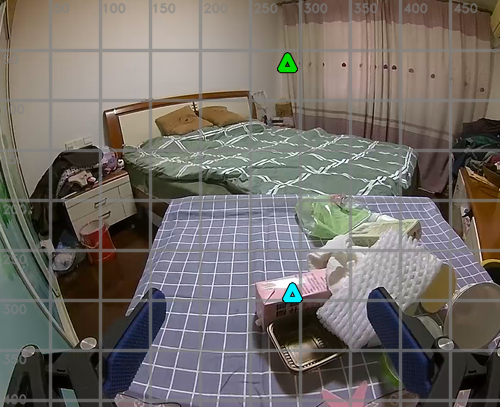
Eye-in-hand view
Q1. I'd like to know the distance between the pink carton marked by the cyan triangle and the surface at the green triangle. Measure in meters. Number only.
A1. 3.70

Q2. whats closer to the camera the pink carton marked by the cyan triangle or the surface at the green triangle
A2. pink carton marked by the cyan triangle

